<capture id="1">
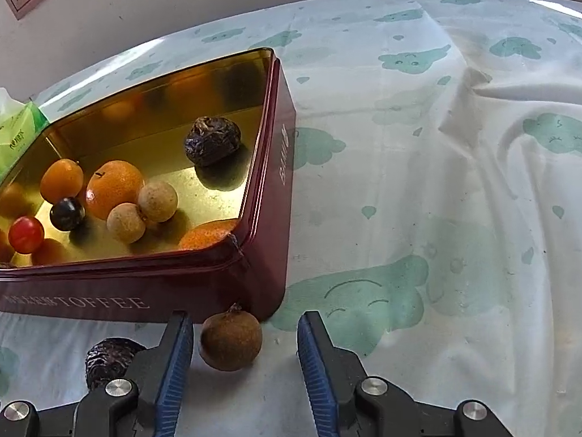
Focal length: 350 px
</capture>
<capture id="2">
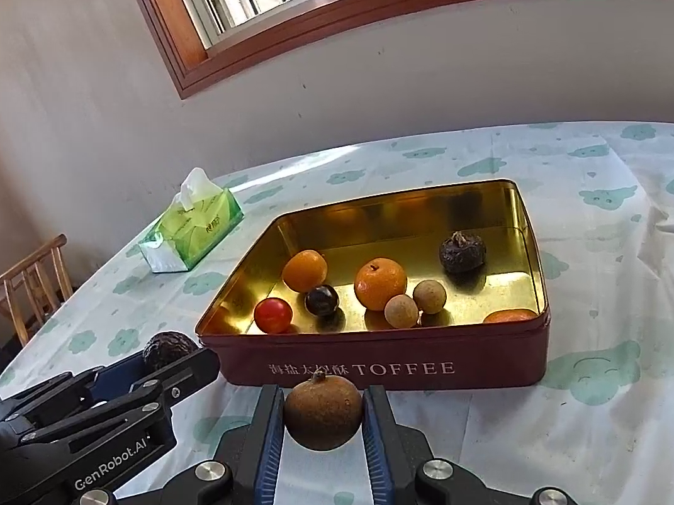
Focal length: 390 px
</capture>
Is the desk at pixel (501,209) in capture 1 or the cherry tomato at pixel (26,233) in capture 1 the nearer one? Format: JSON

{"value": "desk"}

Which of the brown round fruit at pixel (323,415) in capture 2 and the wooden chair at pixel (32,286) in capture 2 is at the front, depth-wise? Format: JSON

{"value": "brown round fruit"}

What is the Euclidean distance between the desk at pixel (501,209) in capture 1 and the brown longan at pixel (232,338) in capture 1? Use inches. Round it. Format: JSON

{"value_in": 5}

